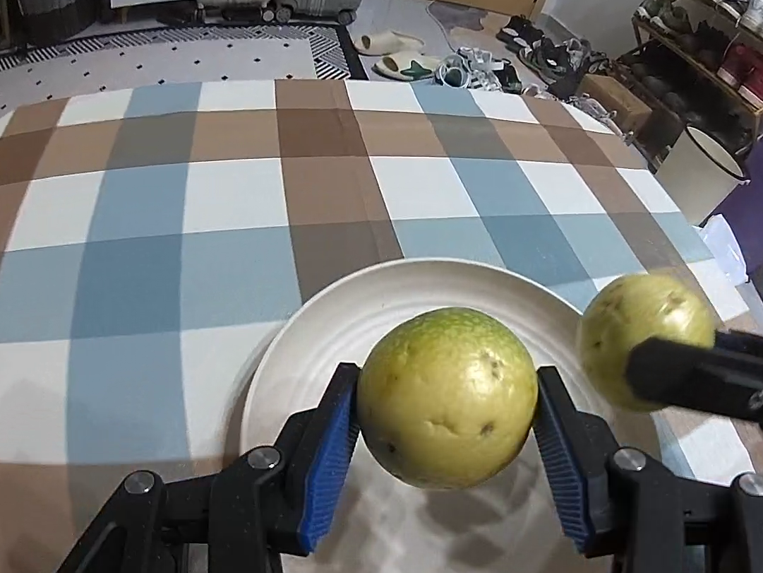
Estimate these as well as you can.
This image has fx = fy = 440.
| the yellow-green guava width | 2 in |
| the white plate depth estimate | 8 in |
| farther of the yellow-green guava and the shoe rack | the shoe rack |
| the checked tablecloth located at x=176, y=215 depth | 9 in |
